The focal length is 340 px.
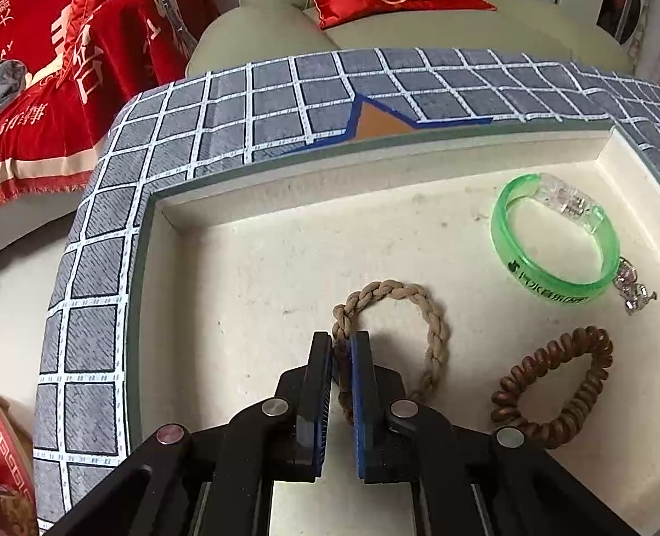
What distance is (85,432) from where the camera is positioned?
0.394ft

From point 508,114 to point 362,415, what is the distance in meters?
0.234

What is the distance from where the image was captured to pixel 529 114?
208 millimetres

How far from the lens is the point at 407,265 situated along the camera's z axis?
0.490 ft

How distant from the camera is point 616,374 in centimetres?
11.0

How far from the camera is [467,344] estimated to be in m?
0.128

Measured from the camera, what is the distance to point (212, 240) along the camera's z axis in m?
0.165

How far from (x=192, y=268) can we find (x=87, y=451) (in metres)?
0.112

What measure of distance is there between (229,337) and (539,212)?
169 mm

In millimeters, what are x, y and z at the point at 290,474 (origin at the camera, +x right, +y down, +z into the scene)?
(-10, 48, 68)

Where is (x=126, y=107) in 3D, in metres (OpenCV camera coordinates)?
(-0.202, -0.155, 0.262)

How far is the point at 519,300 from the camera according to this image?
5.31 inches

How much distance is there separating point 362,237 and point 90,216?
0.178m

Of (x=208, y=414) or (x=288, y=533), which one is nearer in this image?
(x=288, y=533)

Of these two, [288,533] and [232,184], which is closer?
[288,533]

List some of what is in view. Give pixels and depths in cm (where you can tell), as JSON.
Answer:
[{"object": "cream tray", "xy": [252, 232], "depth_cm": 16.6}, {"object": "silver heart pendant", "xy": [633, 289], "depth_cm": 12.2}, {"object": "tan braided rope bracelet", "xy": [422, 308]}, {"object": "green plastic bangle", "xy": [554, 243]}, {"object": "brown coil hair tie", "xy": [554, 391]}]

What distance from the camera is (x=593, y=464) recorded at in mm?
93

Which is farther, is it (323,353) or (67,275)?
(67,275)
